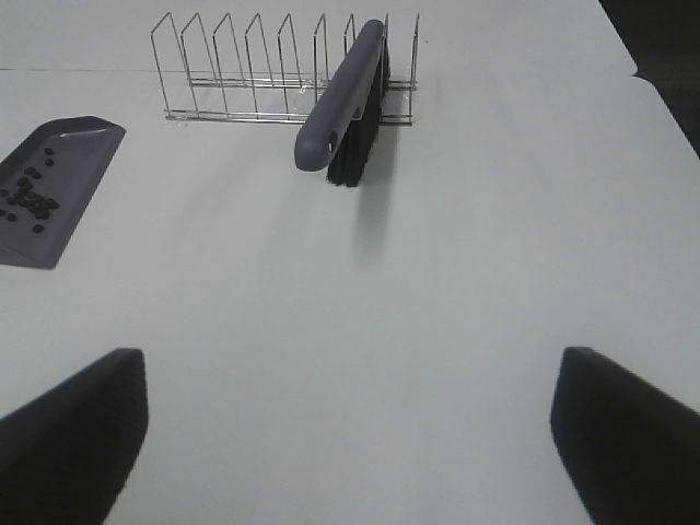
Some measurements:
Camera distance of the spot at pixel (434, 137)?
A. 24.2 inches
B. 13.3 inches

A. 24.2 inches

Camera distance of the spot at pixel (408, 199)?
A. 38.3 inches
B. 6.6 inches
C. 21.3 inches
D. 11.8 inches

C. 21.3 inches

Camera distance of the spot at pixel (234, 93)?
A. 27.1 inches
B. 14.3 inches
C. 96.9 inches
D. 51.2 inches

A. 27.1 inches

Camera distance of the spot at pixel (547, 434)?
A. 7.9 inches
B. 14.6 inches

B. 14.6 inches

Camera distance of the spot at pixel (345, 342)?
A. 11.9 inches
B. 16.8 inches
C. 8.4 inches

B. 16.8 inches

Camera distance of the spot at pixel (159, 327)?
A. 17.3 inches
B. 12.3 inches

A. 17.3 inches

